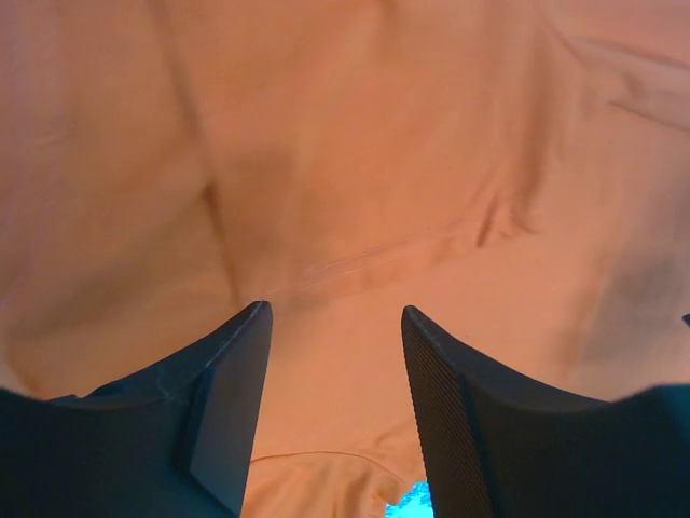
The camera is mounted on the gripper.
farther from lens, the point at [409, 17] or the point at [364, 321]:
the point at [364, 321]
depth at the point at [664, 218]:
278 millimeters
the point at [341, 478] depth value:
264 millimeters
range to the point at [222, 382]:
91 millimeters
the point at [598, 223] depth value:
252 millimeters
distance from camera to the point at [422, 94]:
167 millimeters
d(the point at [598, 223], the point at [364, 321]):
158 millimeters
the point at [341, 478] distance from the point at [222, 382]:
207 millimeters
